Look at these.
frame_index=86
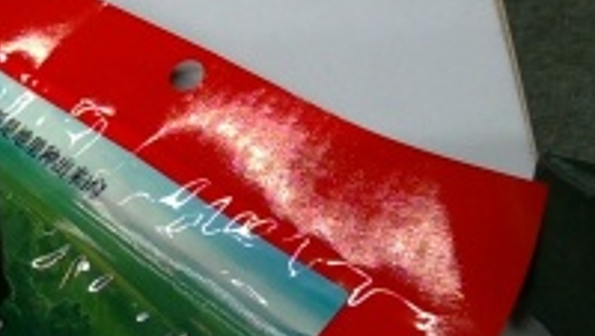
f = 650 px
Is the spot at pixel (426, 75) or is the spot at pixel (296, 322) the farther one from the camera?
That would be the spot at pixel (426, 75).
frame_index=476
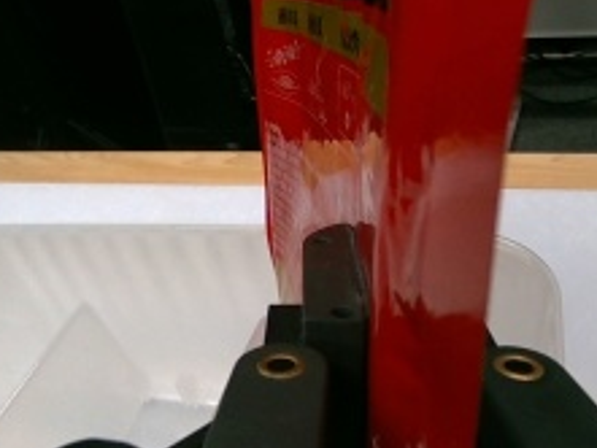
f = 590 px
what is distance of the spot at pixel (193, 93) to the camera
It's roughly 160.8 cm from the lens.
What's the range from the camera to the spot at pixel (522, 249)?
Roughly 16.0 cm from the viewpoint.
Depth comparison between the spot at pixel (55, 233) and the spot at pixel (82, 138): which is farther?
Looks like the spot at pixel (82, 138).
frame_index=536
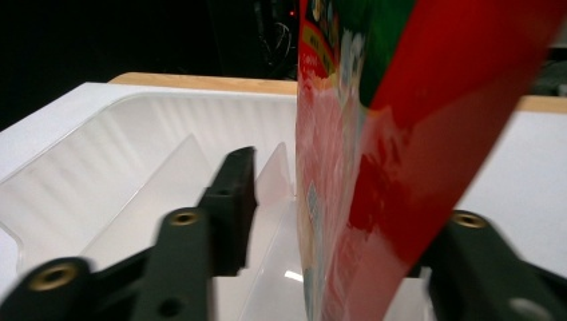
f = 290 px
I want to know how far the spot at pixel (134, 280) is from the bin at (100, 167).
I'd say 19.6 cm.
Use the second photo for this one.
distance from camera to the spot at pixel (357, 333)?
Close to 8.2 cm.
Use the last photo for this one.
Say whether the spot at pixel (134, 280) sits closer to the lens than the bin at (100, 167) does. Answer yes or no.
Yes
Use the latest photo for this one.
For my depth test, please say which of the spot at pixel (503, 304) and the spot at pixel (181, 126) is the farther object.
My answer is the spot at pixel (181, 126).
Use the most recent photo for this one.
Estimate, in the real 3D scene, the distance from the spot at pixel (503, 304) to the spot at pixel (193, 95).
Around 21.5 cm.
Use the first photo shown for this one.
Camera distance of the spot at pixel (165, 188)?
It's 12.9 cm away.
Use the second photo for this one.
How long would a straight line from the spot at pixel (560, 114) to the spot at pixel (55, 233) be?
Around 165.7 cm.
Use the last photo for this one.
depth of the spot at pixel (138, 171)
It's roughly 25.9 cm from the lens.
